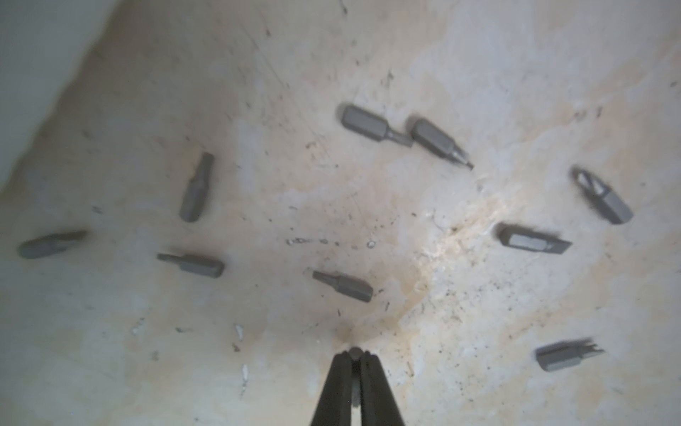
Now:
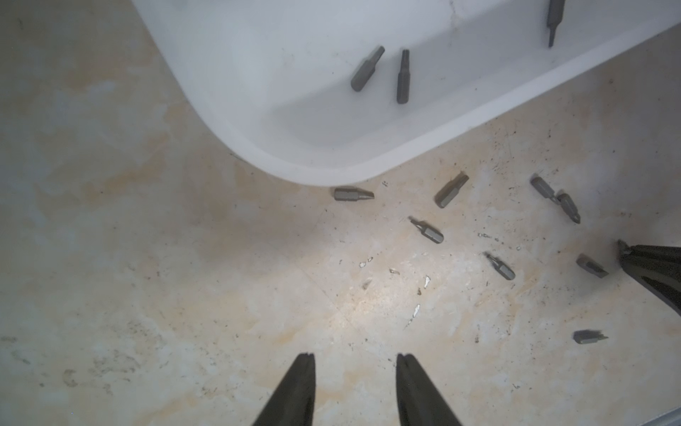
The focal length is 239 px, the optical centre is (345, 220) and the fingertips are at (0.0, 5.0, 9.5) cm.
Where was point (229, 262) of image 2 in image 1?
out of view
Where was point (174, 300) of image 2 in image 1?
out of view
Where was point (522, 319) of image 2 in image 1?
[426, 350]
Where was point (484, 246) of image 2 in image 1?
[306, 257]
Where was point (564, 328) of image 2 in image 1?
[512, 348]
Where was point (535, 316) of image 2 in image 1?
[449, 340]
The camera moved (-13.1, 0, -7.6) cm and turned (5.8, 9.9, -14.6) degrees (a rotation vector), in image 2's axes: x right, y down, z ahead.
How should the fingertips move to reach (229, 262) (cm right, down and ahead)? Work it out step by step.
Same point in image 1: out of view, so can't triangulate
Depth ≈ 15.0 cm
Right of the camera = (x − centre x) × depth ÷ focal length = (229 − 345) × 15.0 ÷ 239 = -7.3 cm
Down from the camera = (y − centre y) × depth ÷ focal length = (262 − 220) × 15.0 ÷ 239 = 2.6 cm
From the fingertips = (right, down, depth) − fingertips = (-7.3, 2.6, 15.0) − (0.0, 5.0, 9.5) = (-7.3, -2.4, 5.5) cm
Would closing now pinch that exact spot? no
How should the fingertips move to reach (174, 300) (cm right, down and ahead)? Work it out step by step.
Same point in image 1: out of view, so can't triangulate
Depth ≈ 15.1 cm
Right of the camera ≈ -10.9 cm
Down from the camera ≈ 4.7 cm
From the fingertips = (right, down, depth) − fingertips = (-10.9, 4.7, 15.1) − (0.0, 5.0, 9.5) = (-10.9, -0.3, 5.6) cm
Would closing now pinch that exact spot? no
